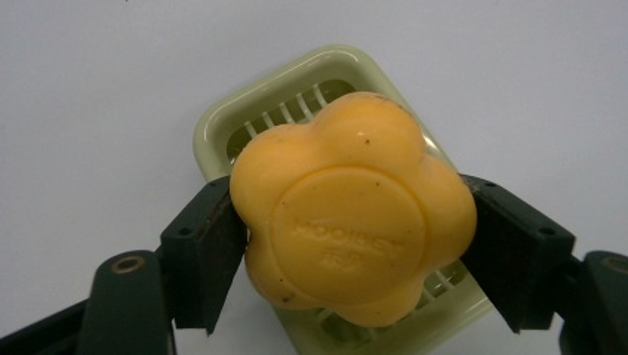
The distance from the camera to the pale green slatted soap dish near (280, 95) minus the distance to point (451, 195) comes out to 67 mm.
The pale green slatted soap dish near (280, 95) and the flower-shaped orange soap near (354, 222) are 85 mm apart.
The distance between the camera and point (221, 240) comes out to 76 mm.
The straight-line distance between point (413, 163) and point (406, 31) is 135 mm.
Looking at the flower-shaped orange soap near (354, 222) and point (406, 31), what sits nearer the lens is the flower-shaped orange soap near (354, 222).
